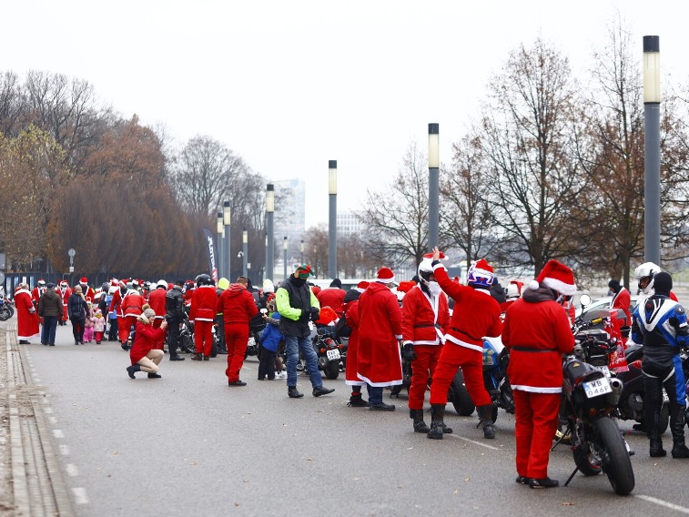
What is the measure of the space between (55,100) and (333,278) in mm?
53547

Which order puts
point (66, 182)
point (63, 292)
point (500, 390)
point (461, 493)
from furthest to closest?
1. point (66, 182)
2. point (63, 292)
3. point (500, 390)
4. point (461, 493)

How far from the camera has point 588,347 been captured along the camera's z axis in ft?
33.1

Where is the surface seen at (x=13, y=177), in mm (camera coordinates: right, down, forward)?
(-17267, -4198, 60214)

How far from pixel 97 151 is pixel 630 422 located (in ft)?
230

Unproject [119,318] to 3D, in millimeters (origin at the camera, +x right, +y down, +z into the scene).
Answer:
(-5880, 1559, 30202)

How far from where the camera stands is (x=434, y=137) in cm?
2190

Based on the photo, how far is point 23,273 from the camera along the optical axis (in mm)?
67284

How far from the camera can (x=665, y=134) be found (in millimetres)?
30114

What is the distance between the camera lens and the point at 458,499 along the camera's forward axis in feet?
27.3

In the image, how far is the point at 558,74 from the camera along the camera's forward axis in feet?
115

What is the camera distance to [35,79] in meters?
74.5

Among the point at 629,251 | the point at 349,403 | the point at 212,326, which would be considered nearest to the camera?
the point at 349,403

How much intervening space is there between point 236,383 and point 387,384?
159 inches

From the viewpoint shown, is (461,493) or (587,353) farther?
(587,353)

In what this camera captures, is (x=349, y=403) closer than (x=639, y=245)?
Yes

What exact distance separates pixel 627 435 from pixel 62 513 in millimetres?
6564

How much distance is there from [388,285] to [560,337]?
6585mm

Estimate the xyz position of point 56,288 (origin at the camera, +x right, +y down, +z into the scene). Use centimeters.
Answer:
(-972, 100, 3902)

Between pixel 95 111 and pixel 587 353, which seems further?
pixel 95 111

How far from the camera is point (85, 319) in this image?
3135 cm

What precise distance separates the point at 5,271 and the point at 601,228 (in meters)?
46.1

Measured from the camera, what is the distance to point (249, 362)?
2381cm
